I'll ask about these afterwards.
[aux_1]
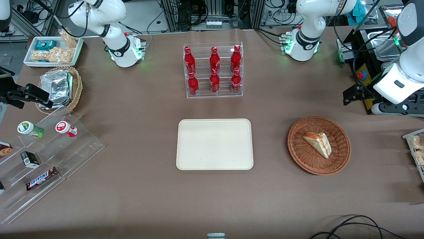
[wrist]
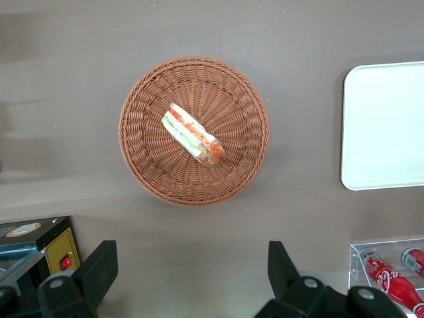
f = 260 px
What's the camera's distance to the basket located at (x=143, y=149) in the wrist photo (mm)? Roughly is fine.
It's about 544 mm away.
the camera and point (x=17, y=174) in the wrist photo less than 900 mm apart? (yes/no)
yes
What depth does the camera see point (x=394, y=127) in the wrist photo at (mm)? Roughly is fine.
Estimated at 547 mm.
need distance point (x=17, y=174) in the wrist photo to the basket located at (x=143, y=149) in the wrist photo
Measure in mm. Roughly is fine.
That's roughly 296 mm.
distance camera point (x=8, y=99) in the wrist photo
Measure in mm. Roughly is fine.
The depth is 536 mm.
